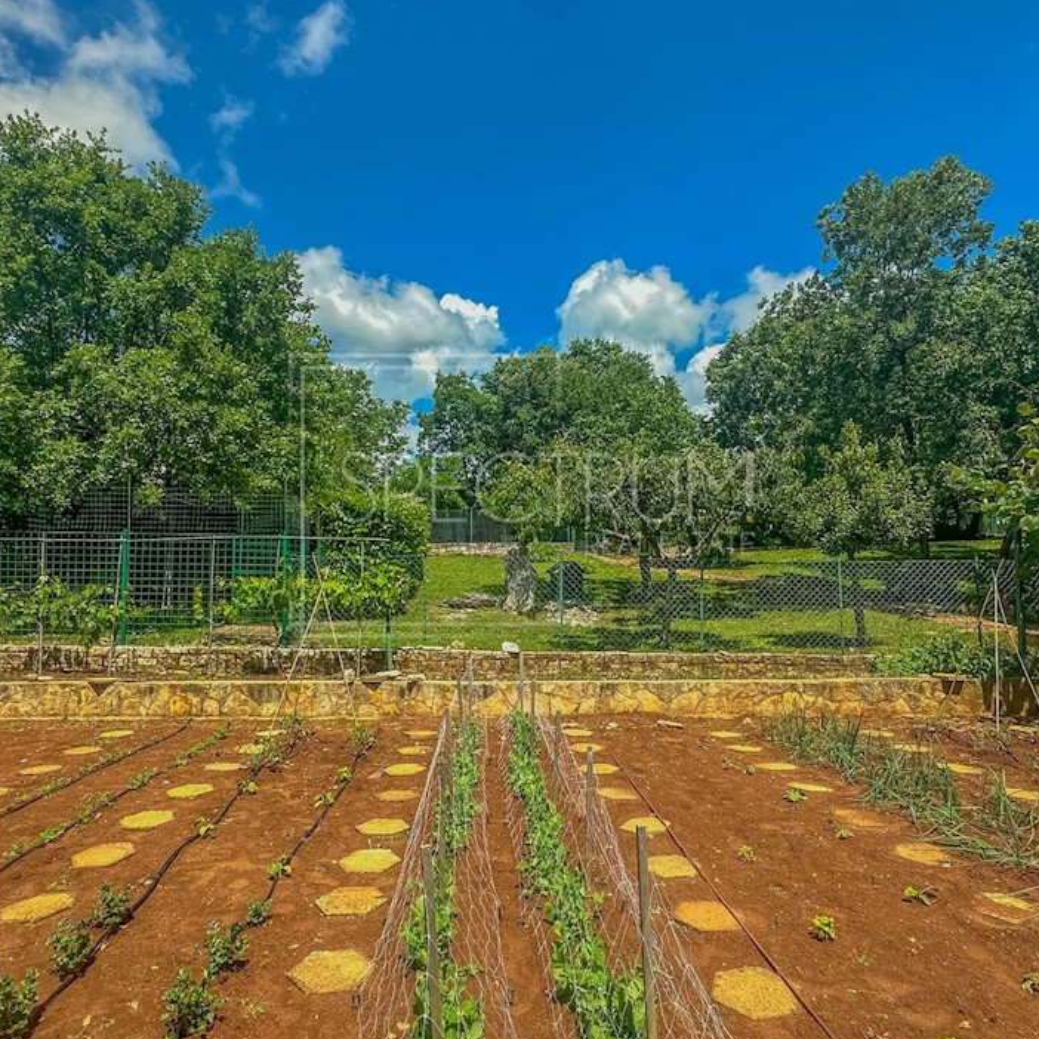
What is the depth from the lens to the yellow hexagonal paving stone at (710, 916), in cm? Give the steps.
Edge pixels: (674, 916), (735, 918)
True size across the view ≈ 27.3 cm
Size in pixels = √((735 − 674)² + (918 − 916)²) = 61 px
Focal length ≈ 680 px
Distance from the camera = focal length × true size / size in pixels = 680 × 27.3 / 61 = 304.3 cm
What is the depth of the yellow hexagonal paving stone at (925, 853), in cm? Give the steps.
Edge pixels: (895, 847), (948, 859)
True size across the view ≈ 30.2 cm
Size in pixels = √((948 − 895)² + (859 − 847)²) = 54 px
Distance from the camera = focal length × true size / size in pixels = 680 × 30.2 / 54 = 380.3 cm
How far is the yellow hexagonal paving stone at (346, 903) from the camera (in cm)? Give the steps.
Edge pixels: (315, 901), (385, 899)
True size across the view ≈ 32.7 cm
Size in pixels = √((385 − 315)² + (901 − 899)²) = 70 px
Distance from the camera = focal length × true size / size in pixels = 680 × 32.7 / 70 = 317.7 cm
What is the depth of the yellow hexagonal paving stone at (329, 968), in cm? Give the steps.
Edge pixels: (289, 973), (370, 969)
True size across the view ≈ 31.5 cm
Size in pixels = √((370 − 289)² + (973 − 969)²) = 81 px
Distance from the camera = focal length × true size / size in pixels = 680 × 31.5 / 81 = 264.4 cm
